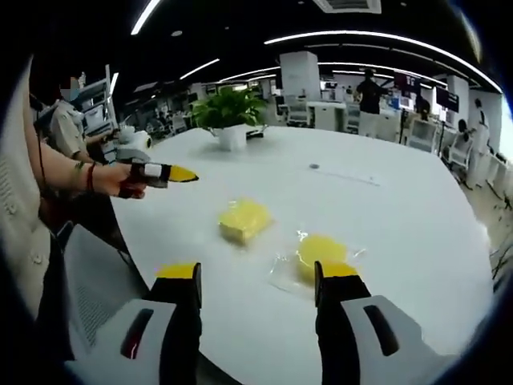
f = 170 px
If a banner gradually covered the image from the top down, which of the square yellow silicone block at (246, 218) or the plant would be hidden first?
a. the plant b. the square yellow silicone block
=> a.
To photograph it on a seamless paper sweep, which of the square yellow silicone block at (246, 218) or the plant would need the shorter sheet?
a. the plant b. the square yellow silicone block
=> b.
Could a hand that only just wraps around the plant manage to wrap around the square yellow silicone block at (246, 218)?
a. yes b. no
=> a.
If the items were numbered upward starting from the bottom of the picture, which of the square yellow silicone block at (246, 218) or the plant gets the larger number?
a. the square yellow silicone block b. the plant
=> b.
Would a depth camera at this viewpoint give the plant a lesser depth reading than the square yellow silicone block at (246, 218)?
a. no b. yes
=> a.
